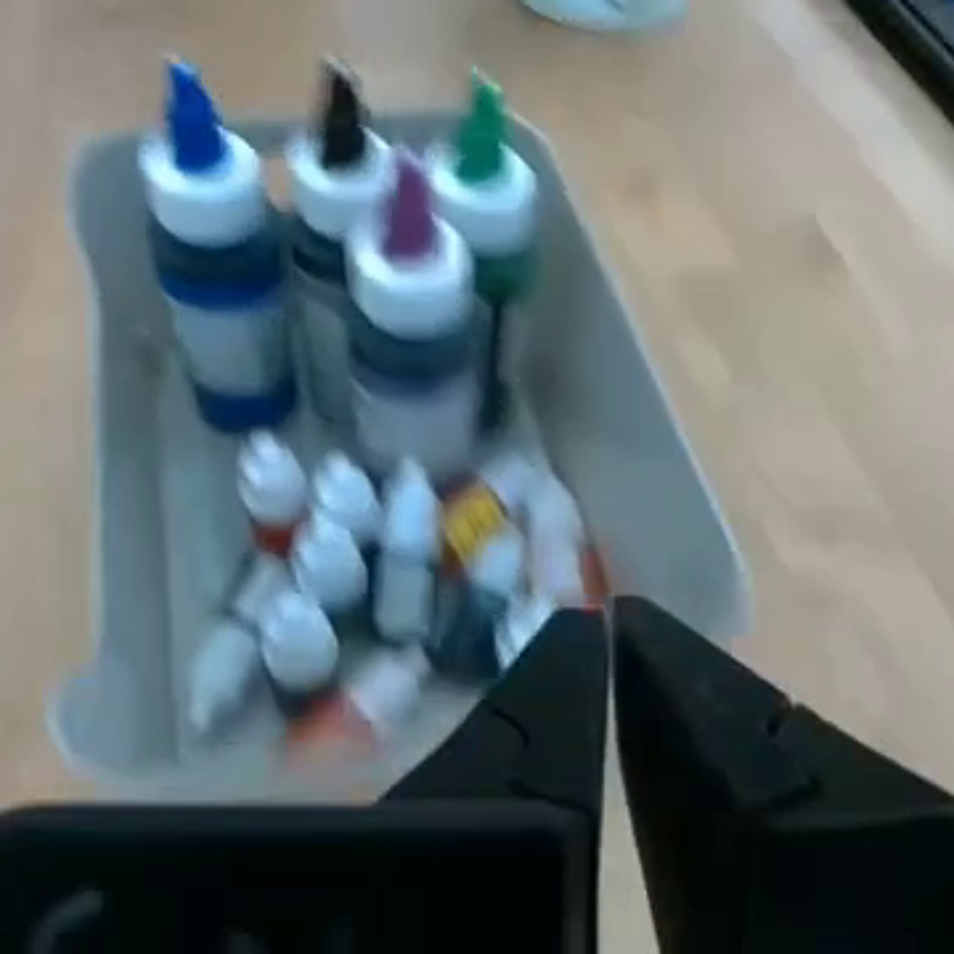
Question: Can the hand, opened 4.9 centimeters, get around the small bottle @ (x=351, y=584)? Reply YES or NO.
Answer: YES

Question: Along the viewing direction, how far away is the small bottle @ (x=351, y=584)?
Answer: 22.6 centimeters

